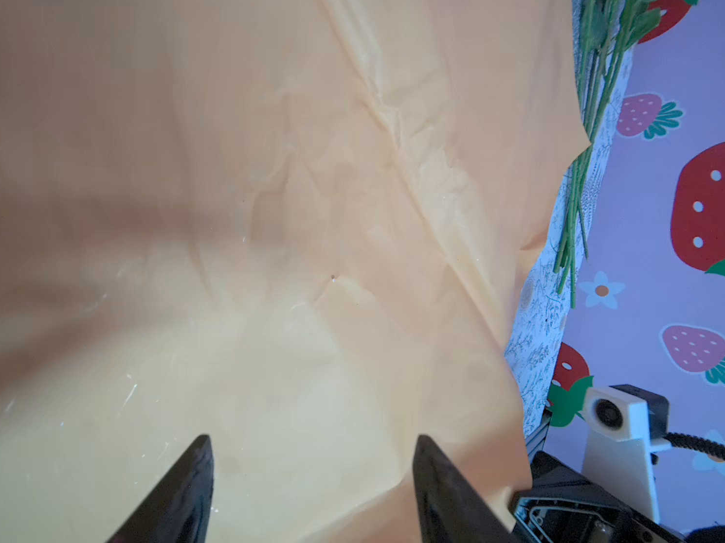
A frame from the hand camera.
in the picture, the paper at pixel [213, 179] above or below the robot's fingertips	above
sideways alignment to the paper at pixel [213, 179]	left: 0.04 m
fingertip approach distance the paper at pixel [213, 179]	0.06 m
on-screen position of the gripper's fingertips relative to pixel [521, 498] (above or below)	above
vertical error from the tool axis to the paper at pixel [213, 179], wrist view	up: 0.06 m
